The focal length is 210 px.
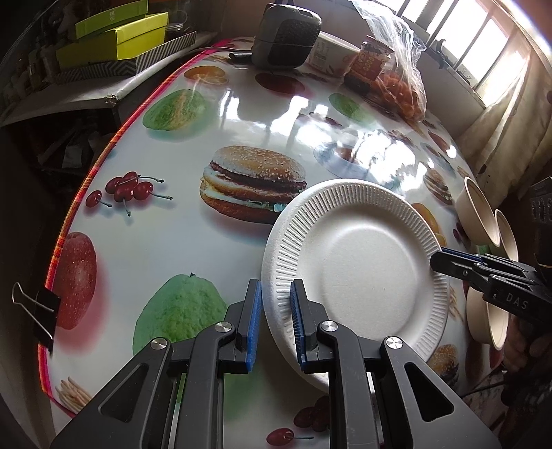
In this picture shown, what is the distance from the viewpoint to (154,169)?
161 mm

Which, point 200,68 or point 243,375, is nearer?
point 243,375

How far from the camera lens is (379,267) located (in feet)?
0.51

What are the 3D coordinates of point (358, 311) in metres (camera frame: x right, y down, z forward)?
(0.062, 0.058, 0.140)

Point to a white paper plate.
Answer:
(358, 273)

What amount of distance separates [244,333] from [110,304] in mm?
111

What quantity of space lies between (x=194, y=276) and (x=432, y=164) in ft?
1.41

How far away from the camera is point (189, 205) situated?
156mm

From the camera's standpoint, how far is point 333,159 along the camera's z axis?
0.723ft

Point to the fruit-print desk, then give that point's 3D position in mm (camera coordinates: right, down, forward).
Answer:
(165,249), at (-78, 12, 138)

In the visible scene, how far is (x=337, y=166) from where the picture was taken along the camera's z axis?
216mm

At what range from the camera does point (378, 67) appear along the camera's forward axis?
0.29 metres

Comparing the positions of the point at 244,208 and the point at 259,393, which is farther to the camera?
the point at 244,208

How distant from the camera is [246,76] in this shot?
0.27 metres

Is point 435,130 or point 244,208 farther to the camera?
point 435,130

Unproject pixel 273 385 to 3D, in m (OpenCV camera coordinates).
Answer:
(-0.001, 0.103, 0.115)

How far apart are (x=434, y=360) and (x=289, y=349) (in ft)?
0.58

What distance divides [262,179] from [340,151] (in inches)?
4.42

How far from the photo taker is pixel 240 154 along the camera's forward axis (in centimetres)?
19.1
